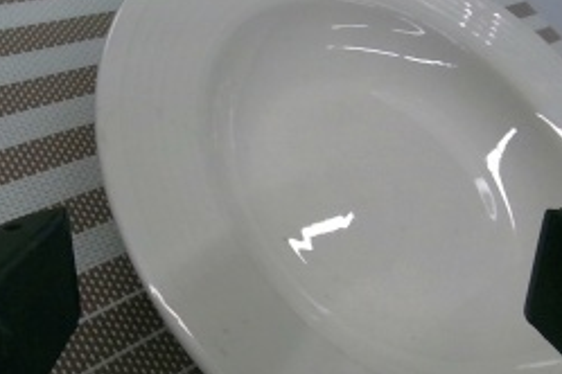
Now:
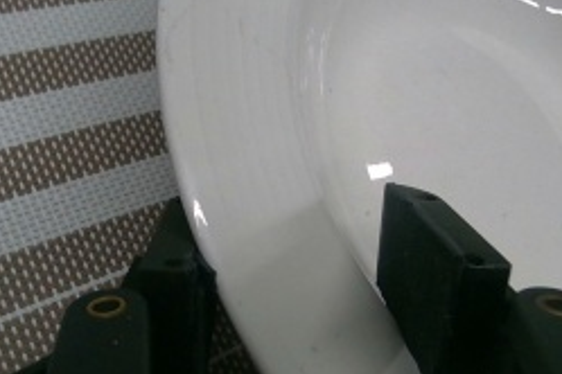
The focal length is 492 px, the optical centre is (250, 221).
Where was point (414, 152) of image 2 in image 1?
[334, 185]
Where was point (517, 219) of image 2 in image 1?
[427, 228]
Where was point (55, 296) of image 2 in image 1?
hidden
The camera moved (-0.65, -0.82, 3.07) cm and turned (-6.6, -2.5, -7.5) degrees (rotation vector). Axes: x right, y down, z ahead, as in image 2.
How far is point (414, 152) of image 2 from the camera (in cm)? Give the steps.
Same point in image 1: (334, 185)
Lens distortion: small
Without the rotation = (334, 185) rotated by (6.6, 2.5, 7.5) degrees = (365, 140)
Disparity in x = 365 - 414 = -49 px
Pixels from centre = 365 - 250 = 115 px
Depth = (focal length * move right - pixels from centre * move ahead) / disparity = (492 * (-0.65) - 115 * 3.07) / (-49) = (-319.8 - 353.05) / (-49) = -672.85 / (-49) = 13.7 cm
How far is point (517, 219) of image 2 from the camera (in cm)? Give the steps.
Same point in image 1: (427, 228)
Lens distortion: small
Without the rotation = (427, 228) rotated by (6.6, 2.5, 7.5) degrees = (453, 196)
Disparity in x = 453 - 517 = -64 px
Pixels from centre = 453 - 250 = 203 px
Depth = (focal length * move right - pixels from centre * move ahead) / disparity = (492 * (-0.65) - 203 * 3.07) / (-64) = (-319.8 - 623.21) / (-64) = -943.01 / (-64) = 14.7 cm
